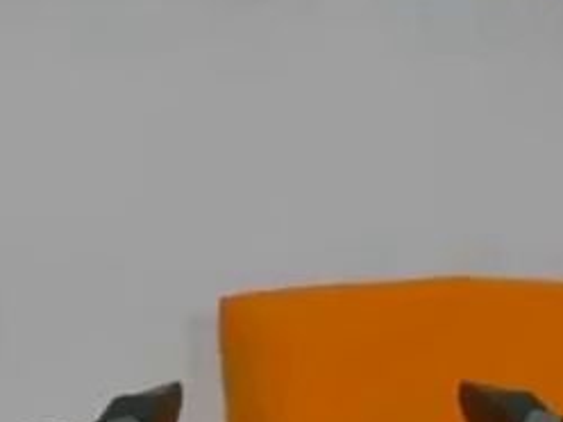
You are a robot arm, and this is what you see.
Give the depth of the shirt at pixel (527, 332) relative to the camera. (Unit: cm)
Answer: 33.5 cm.
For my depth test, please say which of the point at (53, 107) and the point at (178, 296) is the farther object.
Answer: The point at (53, 107).
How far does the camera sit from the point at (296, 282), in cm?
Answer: 34.0 cm.
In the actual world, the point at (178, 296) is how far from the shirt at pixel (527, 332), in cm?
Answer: 15.7 cm.
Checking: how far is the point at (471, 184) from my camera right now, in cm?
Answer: 41.4 cm.
